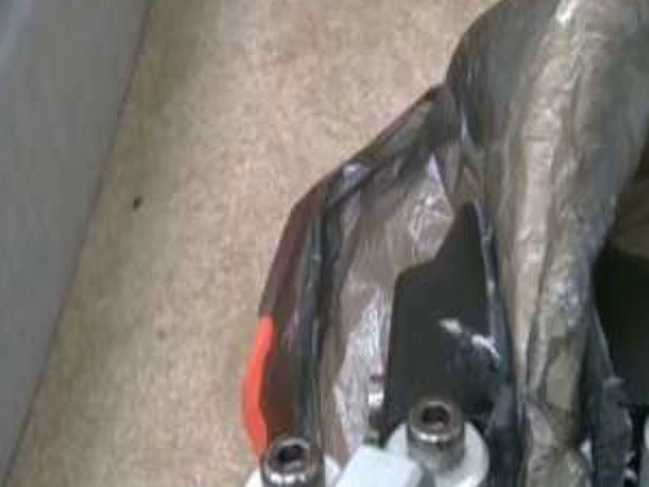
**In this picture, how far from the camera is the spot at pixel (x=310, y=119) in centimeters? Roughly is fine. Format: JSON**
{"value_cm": 70}

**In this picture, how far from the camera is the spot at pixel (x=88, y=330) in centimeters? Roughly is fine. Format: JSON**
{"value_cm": 60}

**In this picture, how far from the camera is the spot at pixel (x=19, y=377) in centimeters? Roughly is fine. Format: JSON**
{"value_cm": 55}

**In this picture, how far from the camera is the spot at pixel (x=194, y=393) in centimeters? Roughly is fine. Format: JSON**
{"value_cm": 56}

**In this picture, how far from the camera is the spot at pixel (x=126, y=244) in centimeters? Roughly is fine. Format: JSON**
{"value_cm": 64}

